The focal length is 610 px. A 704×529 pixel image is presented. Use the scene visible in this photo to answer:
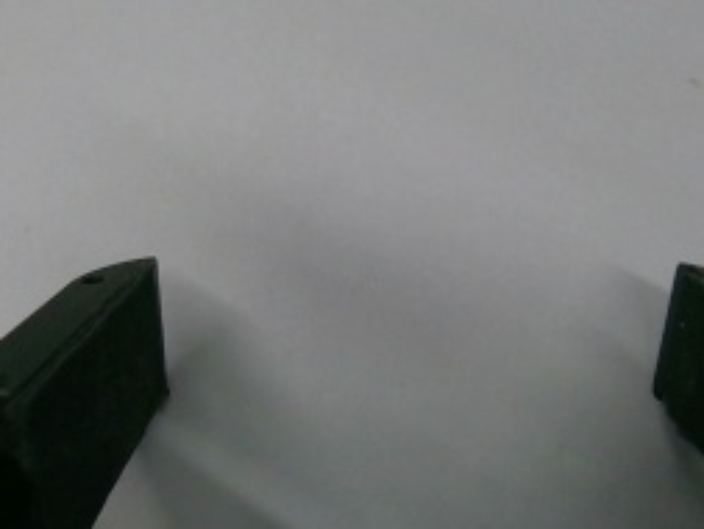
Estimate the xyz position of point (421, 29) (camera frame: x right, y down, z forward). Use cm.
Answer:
(1.6, -5.5, 13.8)

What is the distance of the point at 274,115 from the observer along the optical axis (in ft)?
0.415

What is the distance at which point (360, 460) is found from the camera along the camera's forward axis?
0.097 m

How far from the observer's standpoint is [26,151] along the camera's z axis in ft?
0.399

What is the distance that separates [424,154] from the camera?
0.123 metres

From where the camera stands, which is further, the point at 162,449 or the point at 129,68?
the point at 129,68

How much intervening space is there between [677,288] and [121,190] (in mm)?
98

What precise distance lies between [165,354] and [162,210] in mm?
29

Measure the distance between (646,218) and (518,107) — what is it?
0.114ft

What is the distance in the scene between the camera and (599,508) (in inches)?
3.71

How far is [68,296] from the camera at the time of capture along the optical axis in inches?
2.89

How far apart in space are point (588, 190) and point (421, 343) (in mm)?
47

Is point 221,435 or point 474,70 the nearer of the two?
point 221,435

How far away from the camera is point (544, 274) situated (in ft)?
0.365

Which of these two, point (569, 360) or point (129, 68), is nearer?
point (569, 360)

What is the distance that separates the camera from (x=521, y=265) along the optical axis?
0.112 m

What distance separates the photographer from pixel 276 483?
9.5 centimetres

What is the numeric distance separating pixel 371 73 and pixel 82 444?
0.097m

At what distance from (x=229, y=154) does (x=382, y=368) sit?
0.053 meters

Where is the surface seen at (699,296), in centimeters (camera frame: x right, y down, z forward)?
(4.6, 0.4, 8.0)

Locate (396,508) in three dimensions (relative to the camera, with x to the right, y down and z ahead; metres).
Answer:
(0.007, 0.037, 0.094)
